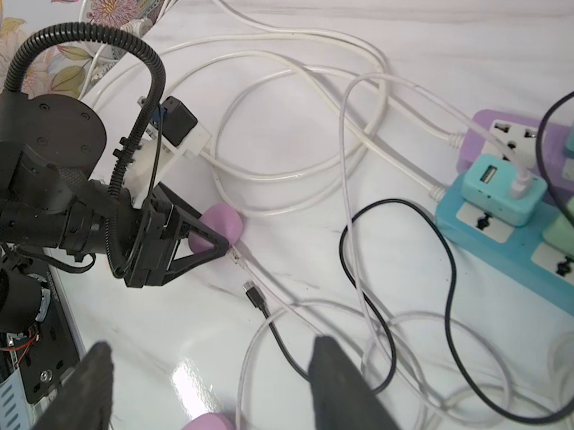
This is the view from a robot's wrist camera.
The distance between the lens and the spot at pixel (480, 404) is 319 mm.
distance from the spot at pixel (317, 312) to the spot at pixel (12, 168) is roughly 270 mm
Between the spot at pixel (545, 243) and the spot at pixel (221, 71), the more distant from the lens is the spot at pixel (221, 71).
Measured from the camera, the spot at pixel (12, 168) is 186 mm away.
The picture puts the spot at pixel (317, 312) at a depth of 363 mm.
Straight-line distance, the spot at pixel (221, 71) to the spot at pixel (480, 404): 408 mm.
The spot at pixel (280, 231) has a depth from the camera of 395 mm.
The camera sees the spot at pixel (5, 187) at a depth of 189 mm.
